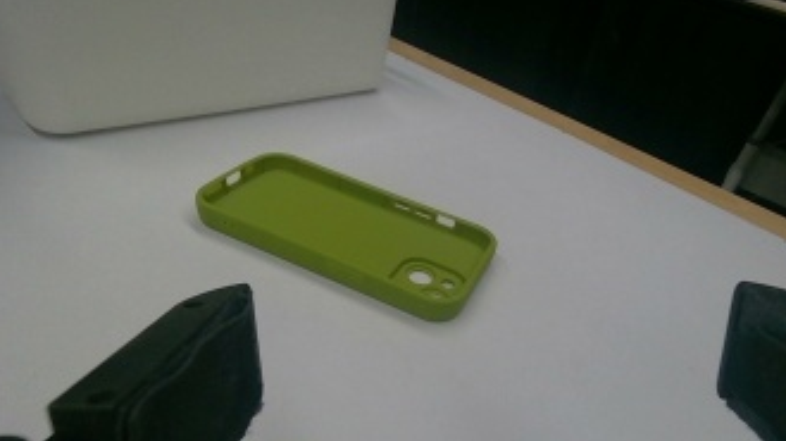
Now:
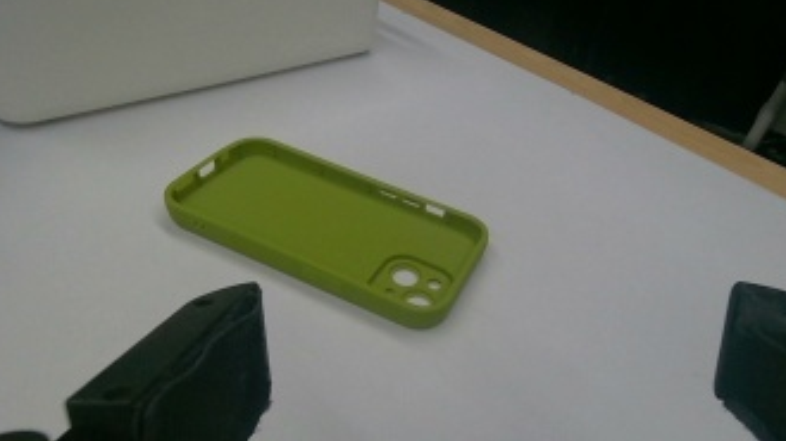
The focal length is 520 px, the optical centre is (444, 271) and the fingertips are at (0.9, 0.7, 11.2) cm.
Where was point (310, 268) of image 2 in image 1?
[333, 263]
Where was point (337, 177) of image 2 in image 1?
[354, 190]
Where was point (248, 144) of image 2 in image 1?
[271, 158]
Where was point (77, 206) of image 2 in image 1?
[110, 205]
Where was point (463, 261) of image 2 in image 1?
[474, 265]
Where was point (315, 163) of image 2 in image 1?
[333, 177]
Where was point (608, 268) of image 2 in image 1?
[607, 278]
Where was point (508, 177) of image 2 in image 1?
[510, 199]
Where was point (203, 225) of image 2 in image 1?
[233, 224]
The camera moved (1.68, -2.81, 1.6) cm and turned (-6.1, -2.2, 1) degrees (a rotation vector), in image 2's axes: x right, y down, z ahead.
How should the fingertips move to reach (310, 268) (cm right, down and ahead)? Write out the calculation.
Same point in image 1: (333, 263)
Lens distortion: small
Corrected for the turn = (333, 263) rotated by (6.1, 2.2, -1) degrees = (352, 209)
Parallax in y = 209 - 268 = -59 px
Pixels from centre = 209 - 271 = -62 px
Depth = (focal length * move down - pixels from centre * move ahead) / parallax = (520 * (-2.81) - (-62) * 1.6) / (-59) = (-1461.2 - (-99.2)) / (-59) = -1362 / (-59) = 23.1 cm
Right of the camera = (x - centre x) * depth / focal length = (310 - 444) * 23.1 / 520 = -6.0 cm
Down from the camera = (y - centre y) * depth / focal length = (268 - 271) * 23.1 / 520 = -0.1 cm
From the fingertips = (right, down, depth) - fingertips = (-6.0, -0.1, 23.1) - (0.9, 0.7, 11.2) = (-6.9, -0.8, 11.9) cm
Would closing now pinch that exact spot? no
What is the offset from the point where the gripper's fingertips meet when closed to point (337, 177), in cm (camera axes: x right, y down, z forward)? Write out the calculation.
Same point in image 1: (354, 190)
Lens distortion: small
Corrected for the turn = (354, 190) rotated by (6.1, 2.2, -1) degrees = (371, 134)
Parallax in y = 134 - 177 = -43 px
Pixels from centre = 134 - 271 = -137 px
Depth = (focal length * move down - pixels from centre * move ahead) / parallax = (520 * (-2.81) - (-137) * 1.6) / (-43) = (-1461.2 - (-219.2)) / (-43) = -1242 / (-43) = 28.9 cm
Right of the camera = (x - centre x) * depth / focal length = (337 - 444) * 28.9 / 520 = -5.9 cm
Down from the camera = (y - centre y) * depth / focal length = (177 - 271) * 28.9 / 520 = -5.2 cm
From the fingertips = (right, down, depth) - fingertips = (-5.9, -5.2, 28.9) - (0.9, 0.7, 11.2) = (-6.8, -5.9, 17.7) cm
Would closing now pinch that exact spot? no
